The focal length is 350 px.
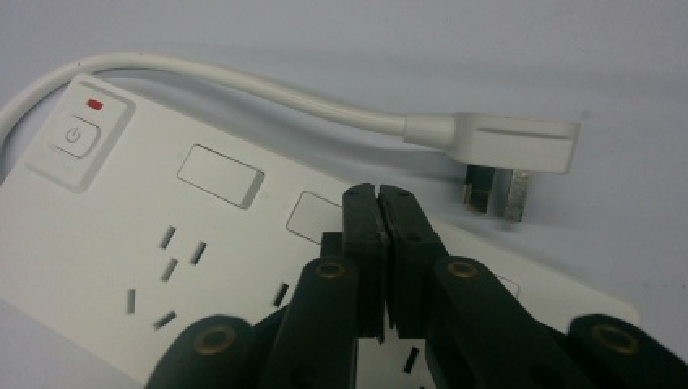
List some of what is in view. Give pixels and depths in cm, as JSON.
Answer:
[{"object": "switch", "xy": [72, 133], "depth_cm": 13.0}, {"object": "flat plug", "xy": [507, 149], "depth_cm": 10.6}]

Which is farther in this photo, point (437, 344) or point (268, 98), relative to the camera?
point (268, 98)

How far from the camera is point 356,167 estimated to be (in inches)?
5.66

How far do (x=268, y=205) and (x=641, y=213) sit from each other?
5.30 inches

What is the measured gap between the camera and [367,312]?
76 mm

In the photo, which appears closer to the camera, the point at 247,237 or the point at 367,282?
the point at 367,282

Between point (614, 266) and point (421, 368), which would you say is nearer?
point (421, 368)

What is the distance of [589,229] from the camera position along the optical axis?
5.06 inches

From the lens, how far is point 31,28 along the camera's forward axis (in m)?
0.178

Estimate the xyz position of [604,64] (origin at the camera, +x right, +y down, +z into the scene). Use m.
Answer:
(0.106, -0.053, 0.142)

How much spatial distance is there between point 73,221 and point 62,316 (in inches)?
1.27

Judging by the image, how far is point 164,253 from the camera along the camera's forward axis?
0.387 ft

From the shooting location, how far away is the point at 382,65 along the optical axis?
6.03 inches

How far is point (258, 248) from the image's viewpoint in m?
0.115

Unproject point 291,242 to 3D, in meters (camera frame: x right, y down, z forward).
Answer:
(-0.017, 0.016, 0.114)

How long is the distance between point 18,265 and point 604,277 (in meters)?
0.206

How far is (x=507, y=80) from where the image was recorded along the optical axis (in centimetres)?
14.5

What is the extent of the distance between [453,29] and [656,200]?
0.103 m
